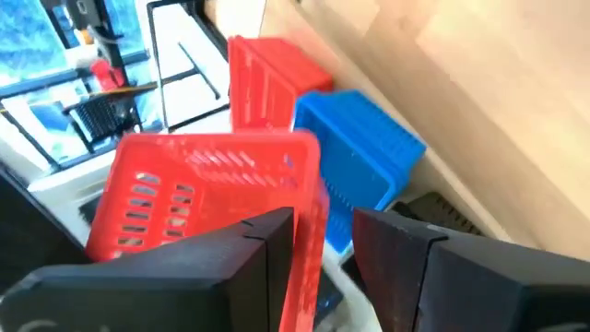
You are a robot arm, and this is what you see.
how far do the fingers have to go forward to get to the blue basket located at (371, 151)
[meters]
0.140 m along the approach axis.
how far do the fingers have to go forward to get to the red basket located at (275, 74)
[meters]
0.232 m along the approach axis.
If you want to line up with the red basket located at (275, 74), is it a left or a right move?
Left, that's it.
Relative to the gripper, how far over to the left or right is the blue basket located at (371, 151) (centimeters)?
It's 5.1 cm to the right.
